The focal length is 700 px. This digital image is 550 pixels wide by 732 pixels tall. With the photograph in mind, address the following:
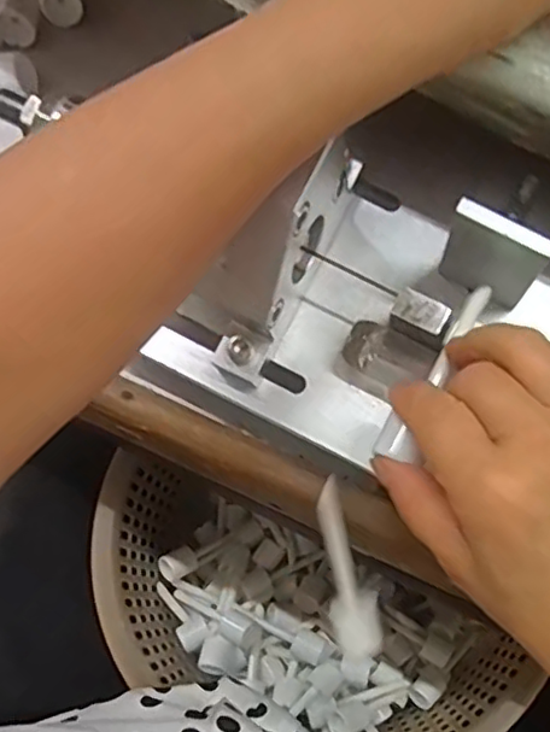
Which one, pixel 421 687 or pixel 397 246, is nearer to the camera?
pixel 397 246

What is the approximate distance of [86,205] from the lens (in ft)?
0.638

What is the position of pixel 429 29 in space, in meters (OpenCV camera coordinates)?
(0.044, -0.092, 0.210)

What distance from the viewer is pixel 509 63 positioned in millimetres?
243

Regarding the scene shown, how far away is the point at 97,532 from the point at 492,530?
33.8 centimetres

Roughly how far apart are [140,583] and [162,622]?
34 millimetres

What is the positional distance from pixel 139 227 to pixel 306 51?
0.065m

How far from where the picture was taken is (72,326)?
0.666 ft

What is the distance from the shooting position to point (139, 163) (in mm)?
197

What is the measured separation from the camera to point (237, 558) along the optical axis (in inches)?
20.98

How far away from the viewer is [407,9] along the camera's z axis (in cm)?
20.8

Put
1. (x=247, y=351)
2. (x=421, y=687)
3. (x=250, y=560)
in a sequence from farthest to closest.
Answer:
(x=250, y=560) → (x=421, y=687) → (x=247, y=351)

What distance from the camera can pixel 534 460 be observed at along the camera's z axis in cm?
18.9

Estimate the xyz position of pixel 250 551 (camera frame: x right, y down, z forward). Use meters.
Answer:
(-0.019, 0.145, 0.537)

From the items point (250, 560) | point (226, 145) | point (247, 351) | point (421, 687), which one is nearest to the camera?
point (226, 145)

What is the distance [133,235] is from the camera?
20.1 cm

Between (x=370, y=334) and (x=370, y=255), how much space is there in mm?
44

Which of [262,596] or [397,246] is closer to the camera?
[397,246]

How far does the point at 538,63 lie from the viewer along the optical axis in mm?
241

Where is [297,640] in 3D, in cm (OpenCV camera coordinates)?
(1.5, 19.1, 46.7)

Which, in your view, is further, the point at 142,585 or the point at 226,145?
the point at 142,585

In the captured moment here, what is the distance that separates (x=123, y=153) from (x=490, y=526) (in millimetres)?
139

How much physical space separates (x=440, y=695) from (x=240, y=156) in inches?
16.26
